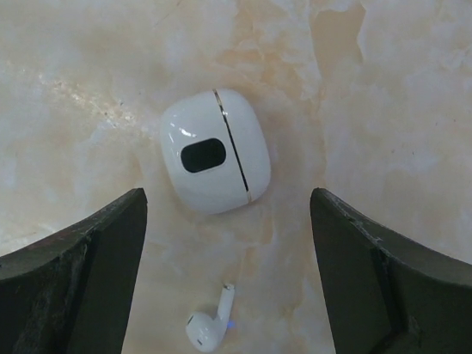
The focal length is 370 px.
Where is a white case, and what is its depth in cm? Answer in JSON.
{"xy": [215, 163], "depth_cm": 15.6}
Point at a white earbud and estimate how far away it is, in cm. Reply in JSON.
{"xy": [210, 328], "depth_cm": 17.0}
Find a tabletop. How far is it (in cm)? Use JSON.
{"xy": [432, 70], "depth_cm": 19.6}
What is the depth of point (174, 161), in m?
0.156
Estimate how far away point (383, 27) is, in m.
0.193
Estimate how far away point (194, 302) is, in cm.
17.8
